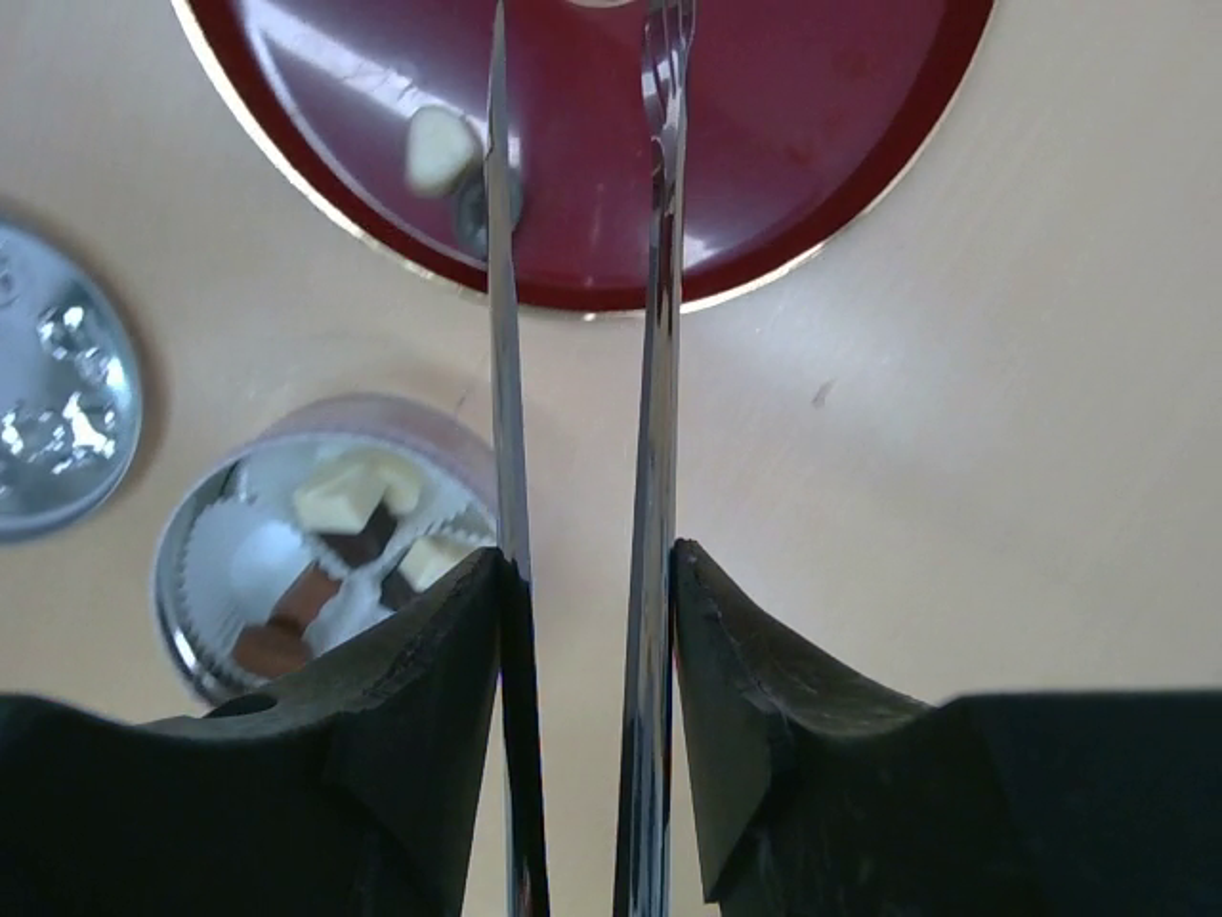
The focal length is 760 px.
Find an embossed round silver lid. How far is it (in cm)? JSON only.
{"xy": [69, 373], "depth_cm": 30.2}
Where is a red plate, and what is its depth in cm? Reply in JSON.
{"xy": [816, 96], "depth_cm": 30.1}
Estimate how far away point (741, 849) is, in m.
0.069
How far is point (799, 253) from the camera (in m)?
0.298
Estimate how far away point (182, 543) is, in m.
0.284
